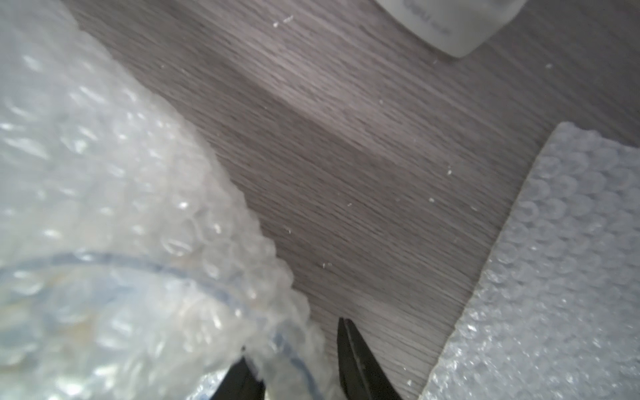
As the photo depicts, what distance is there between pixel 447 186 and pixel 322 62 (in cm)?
7.6

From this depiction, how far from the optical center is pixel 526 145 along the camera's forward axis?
3.90 inches

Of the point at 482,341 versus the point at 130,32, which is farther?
the point at 482,341

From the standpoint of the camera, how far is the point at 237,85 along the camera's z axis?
94 mm

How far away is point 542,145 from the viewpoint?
0.325 ft

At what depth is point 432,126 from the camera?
3.86 inches

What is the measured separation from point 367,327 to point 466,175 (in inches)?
3.32

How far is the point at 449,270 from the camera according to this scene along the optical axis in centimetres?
11.0

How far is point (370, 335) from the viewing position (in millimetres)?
117

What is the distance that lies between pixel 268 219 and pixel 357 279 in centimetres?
5.2

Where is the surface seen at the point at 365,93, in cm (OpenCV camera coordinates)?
(2.3, -4.3, 9.6)

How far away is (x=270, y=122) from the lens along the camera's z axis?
0.320 feet

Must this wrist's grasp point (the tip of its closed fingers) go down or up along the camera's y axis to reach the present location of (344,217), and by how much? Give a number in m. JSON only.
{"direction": "up", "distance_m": 0.044}

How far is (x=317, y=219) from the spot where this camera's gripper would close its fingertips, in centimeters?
4.4

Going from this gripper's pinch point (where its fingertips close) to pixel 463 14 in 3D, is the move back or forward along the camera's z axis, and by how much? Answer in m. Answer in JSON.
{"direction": "back", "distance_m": 0.018}

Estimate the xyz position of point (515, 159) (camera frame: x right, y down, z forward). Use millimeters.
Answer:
(92, -17, 100)

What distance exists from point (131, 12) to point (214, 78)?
0.038 m

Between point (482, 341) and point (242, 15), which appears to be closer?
point (242, 15)

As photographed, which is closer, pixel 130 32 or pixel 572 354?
pixel 130 32

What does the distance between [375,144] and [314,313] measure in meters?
0.083

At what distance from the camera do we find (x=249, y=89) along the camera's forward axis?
9.5 centimetres

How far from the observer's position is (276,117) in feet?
0.319

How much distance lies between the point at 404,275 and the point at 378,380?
5.5 centimetres

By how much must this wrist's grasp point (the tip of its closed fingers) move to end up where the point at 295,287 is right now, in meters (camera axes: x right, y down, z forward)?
(-0.008, -0.010, 0.017)

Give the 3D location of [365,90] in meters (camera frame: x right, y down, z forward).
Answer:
(0.023, -0.044, 0.095)
